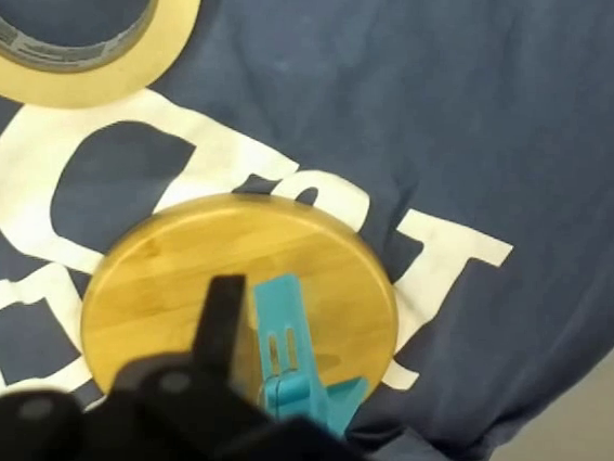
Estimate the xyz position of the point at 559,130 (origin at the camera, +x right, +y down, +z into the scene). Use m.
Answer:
(0.116, -0.046, 0.366)

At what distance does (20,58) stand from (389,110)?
0.157 m

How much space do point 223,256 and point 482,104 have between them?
13.9 cm

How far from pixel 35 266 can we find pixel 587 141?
271mm

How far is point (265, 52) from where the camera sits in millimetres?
336

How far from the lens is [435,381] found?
44.2cm

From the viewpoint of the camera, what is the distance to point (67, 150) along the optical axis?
0.356m

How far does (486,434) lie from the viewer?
45.9 centimetres

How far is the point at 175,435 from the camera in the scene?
10.6 centimetres

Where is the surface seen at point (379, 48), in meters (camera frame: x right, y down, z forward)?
(0.031, -0.078, 0.339)

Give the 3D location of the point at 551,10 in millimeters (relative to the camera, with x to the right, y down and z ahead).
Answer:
(104, -93, 334)

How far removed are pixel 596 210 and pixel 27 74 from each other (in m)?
0.270

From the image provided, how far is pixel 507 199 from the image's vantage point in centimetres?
38.3

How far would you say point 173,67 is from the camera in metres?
0.337

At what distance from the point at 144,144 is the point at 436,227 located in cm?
14.4

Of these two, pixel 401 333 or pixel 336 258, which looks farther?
pixel 401 333

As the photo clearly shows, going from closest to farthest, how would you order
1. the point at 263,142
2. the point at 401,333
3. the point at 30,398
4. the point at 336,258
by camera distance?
1. the point at 30,398
2. the point at 263,142
3. the point at 336,258
4. the point at 401,333

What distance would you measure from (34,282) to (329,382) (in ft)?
0.525

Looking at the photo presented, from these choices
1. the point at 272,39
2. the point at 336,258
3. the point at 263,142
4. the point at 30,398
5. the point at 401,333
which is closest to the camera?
the point at 30,398

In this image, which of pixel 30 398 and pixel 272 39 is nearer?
pixel 30 398

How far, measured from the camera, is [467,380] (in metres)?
0.445

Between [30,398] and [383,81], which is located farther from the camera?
[383,81]

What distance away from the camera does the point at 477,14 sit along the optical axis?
0.333 metres
